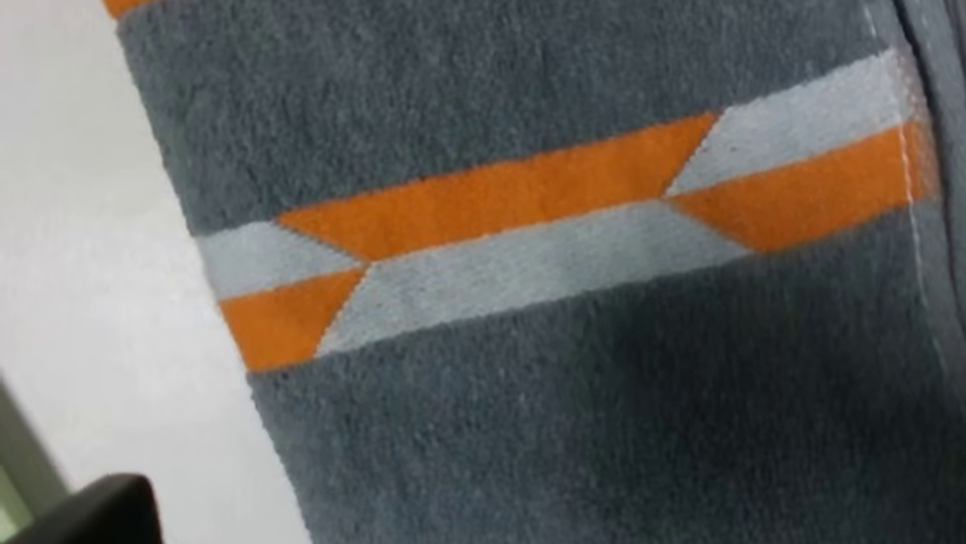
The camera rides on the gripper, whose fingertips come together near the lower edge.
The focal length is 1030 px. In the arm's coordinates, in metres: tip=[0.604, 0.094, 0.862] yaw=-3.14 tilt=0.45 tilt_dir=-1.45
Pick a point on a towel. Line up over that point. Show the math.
Towel: pixel (653, 321)
Going straight down, the gripper lands at: (593, 454)
Error right in the picture ≈ 0.012 m
Error up in the picture ≈ 0.026 m
Picture right, in the arm's axes = (cos(yaw), sin(yaw)) = (cos(-3.14), sin(-3.14)) = (-1.000, -0.002)
Picture up, in the arm's axes = (-sin(yaw), cos(yaw)) = (0.002, -1.000)
Move = error right · picture right + error up · picture up = 0.012 · (-1.000, -0.002) + 0.026 · (0.002, -1.000) = (-0.012, -0.026) m
Goal = tip + move = (0.604, 0.094) + (-0.012, -0.026) = (0.592, 0.068) m
Length of the move = √((-0.012)² + (-0.026)²) = 0.029 m
Lined up before the move (within 0.02 m)? 0.029 ≥ 0.02, so no
